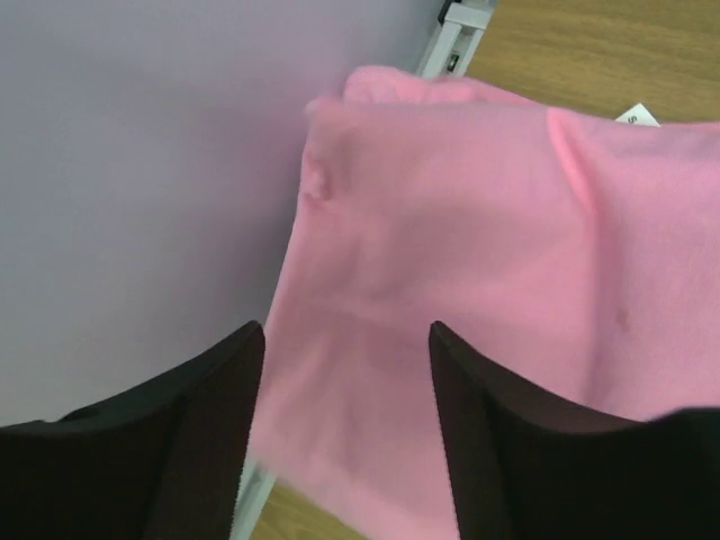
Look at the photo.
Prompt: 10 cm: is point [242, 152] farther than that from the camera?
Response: yes

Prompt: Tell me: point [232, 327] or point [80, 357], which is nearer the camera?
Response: point [80, 357]

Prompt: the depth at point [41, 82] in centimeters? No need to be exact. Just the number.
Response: 12

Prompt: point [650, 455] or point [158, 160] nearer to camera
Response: point [650, 455]

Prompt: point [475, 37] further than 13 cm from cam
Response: yes

